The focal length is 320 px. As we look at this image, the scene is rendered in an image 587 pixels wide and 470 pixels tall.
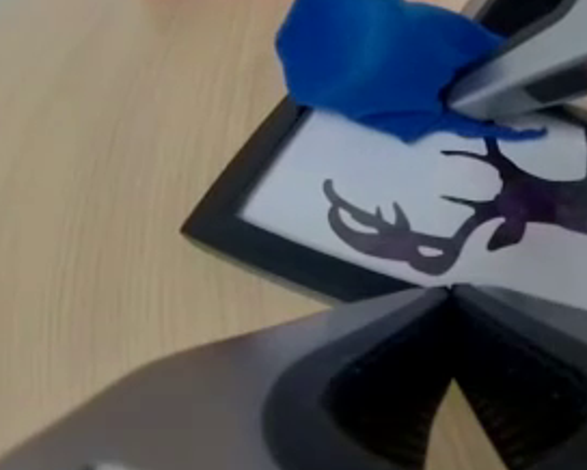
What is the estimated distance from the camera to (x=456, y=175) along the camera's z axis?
0.456ft

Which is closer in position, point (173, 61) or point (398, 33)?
point (398, 33)

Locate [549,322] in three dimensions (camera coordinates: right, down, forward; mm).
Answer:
(61, 27, 68)

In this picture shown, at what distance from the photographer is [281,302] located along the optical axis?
0.453ft

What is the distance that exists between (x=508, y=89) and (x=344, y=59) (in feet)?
0.237

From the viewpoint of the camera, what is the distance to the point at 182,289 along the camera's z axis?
0.482 feet

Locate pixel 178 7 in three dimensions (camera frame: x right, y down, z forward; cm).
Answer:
(-11.4, -18.0, 25.0)

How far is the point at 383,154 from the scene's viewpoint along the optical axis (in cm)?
15.1

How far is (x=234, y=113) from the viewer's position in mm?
185

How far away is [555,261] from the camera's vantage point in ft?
0.370

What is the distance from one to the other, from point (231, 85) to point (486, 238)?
0.169 metres

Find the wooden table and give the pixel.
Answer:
(1, 231)

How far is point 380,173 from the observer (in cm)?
14.6

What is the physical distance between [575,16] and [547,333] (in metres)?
0.113

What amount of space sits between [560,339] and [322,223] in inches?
3.87

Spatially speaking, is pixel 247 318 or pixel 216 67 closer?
pixel 247 318

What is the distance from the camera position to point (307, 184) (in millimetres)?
149
